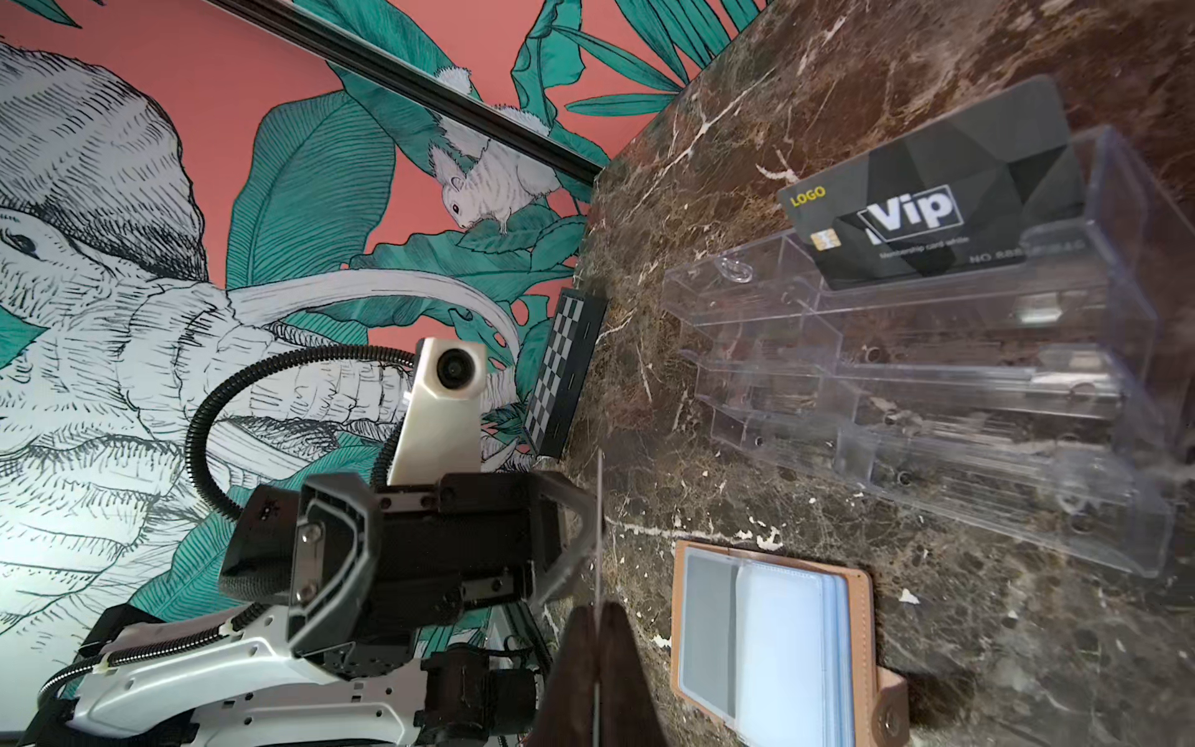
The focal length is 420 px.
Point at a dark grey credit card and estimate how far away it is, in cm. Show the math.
Position in the image: (927, 208)
Endpoints: (912, 131), (972, 269)
Apparent size = √((972 - 912)² + (269 - 131)²) = 150 px
True size ≈ 5.2 cm
Depth = focal length · true size / apparent size = 420 · 5.2 / 150 = 14.6 cm
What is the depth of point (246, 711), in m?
0.38
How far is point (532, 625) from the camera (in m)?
0.60
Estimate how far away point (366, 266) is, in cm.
69.9
